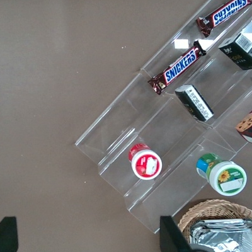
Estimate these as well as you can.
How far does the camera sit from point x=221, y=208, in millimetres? From the lens, point x=221, y=208 is about 621 mm away.
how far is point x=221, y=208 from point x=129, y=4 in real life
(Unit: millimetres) The segment joining point x=129, y=4 and point x=221, y=208 has a length of 522 mm.
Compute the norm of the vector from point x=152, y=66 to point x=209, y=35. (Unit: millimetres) As the crow flies, point x=152, y=66 to point x=209, y=35 is 133 mm.
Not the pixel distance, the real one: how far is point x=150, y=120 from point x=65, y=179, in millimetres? Point x=150, y=120 and point x=65, y=179 are 256 mm apart.
